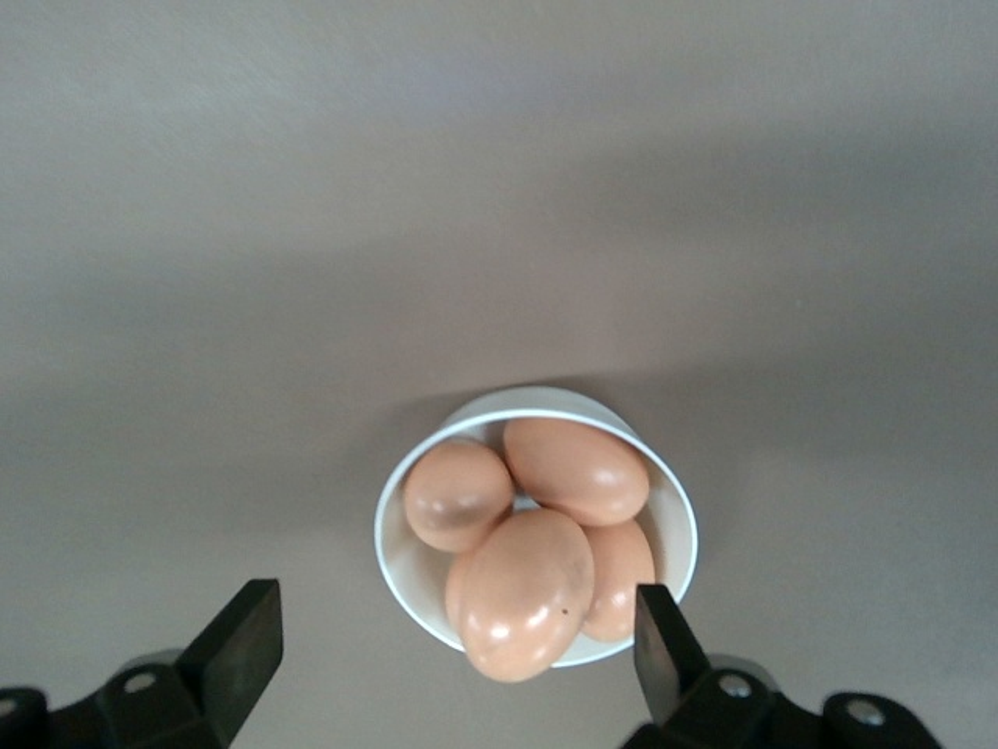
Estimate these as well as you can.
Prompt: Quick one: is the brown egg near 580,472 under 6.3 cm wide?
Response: Yes.

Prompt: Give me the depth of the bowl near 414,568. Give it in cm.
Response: About 24.7 cm.

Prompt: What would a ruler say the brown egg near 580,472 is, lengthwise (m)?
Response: About 0.058 m.

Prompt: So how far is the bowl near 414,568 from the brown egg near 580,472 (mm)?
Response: About 83 mm.

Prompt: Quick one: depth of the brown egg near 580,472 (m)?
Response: About 0.218 m.

